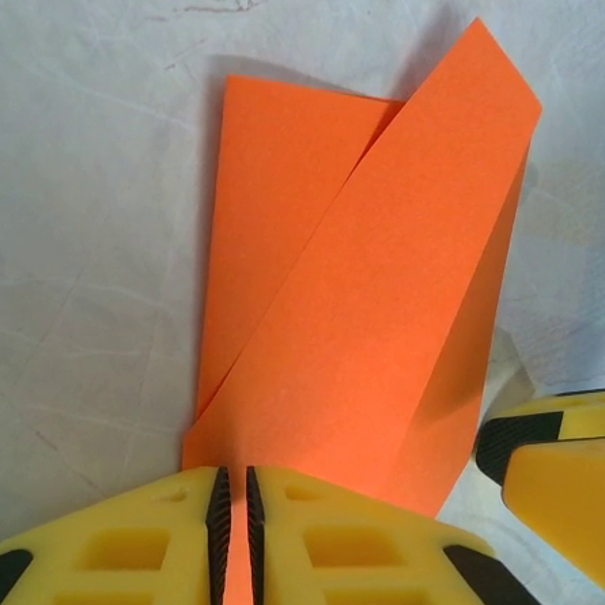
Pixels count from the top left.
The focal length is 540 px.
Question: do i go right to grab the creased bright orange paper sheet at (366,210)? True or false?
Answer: true

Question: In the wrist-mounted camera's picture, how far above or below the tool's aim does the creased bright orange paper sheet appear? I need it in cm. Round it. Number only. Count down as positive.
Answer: -4

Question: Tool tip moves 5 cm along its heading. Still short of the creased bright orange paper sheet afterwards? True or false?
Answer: false

